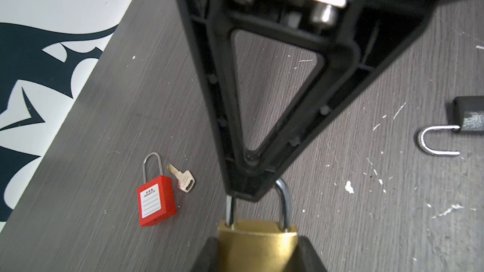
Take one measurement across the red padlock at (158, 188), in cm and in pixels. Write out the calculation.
Physical size ≈ 4.4 cm
Opposite edges: (137, 190), (172, 187)
Apparent size = √((172 - 137)² + (190 - 187)²) = 35 px
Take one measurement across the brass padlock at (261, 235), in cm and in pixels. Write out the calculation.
Physical size ≈ 3.5 cm
Opposite edges: (218, 237), (297, 235)
Apparent size = √((297 - 218)² + (237 - 235)²) = 79 px
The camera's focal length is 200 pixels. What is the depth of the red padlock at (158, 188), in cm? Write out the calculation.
Distance from the camera = focal length · physical size / apparent size = 200 · 4.4 / 35 = 25.1 cm
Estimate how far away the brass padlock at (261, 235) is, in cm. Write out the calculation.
Distance from the camera = focal length · physical size / apparent size = 200 · 3.5 / 79 = 8.9 cm
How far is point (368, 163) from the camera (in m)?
0.204
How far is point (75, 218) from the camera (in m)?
0.307
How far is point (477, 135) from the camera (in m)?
0.183
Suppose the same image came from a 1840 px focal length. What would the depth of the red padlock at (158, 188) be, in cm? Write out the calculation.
Distance from the camera = focal length · physical size / apparent size = 1840 · 4.4 / 35 = 231.3 cm
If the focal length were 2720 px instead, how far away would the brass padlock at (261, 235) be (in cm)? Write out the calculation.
Distance from the camera = focal length · physical size / apparent size = 2720 · 3.5 / 79 = 120.5 cm
